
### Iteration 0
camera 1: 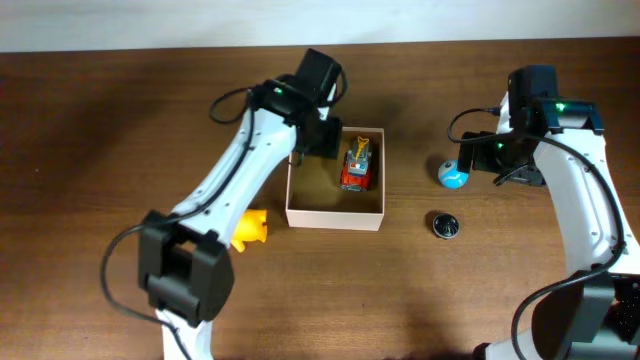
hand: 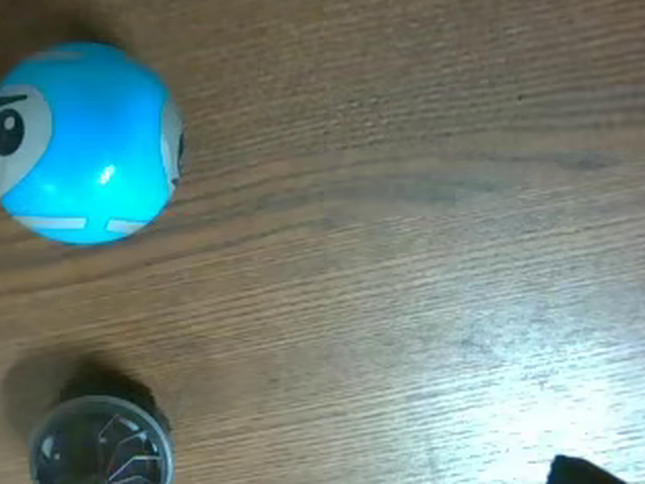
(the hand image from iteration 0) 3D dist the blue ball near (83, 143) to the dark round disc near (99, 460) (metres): 0.12
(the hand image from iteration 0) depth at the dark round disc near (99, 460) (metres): 0.23

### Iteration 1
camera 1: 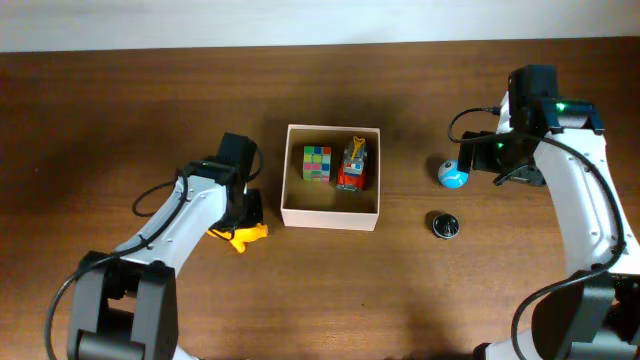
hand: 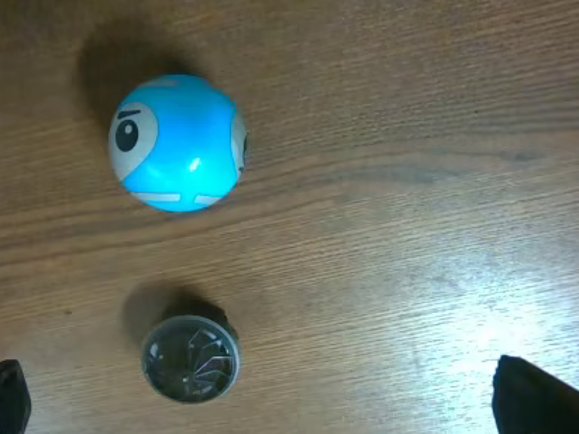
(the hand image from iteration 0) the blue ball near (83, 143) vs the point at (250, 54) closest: blue ball near (83, 143)

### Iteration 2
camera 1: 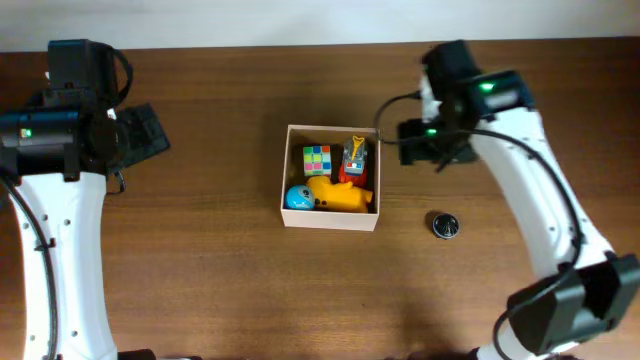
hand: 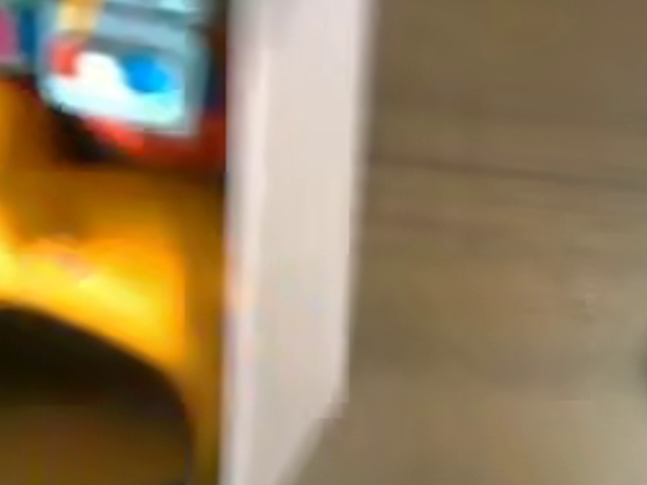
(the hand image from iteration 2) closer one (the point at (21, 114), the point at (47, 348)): point at (21, 114)
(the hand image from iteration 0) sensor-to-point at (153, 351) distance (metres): 0.25
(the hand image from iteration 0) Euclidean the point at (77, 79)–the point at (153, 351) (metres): 0.11
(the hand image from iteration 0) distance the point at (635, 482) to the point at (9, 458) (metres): 0.25
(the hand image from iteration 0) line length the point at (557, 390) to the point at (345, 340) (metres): 0.09
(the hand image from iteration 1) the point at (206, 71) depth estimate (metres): 0.23
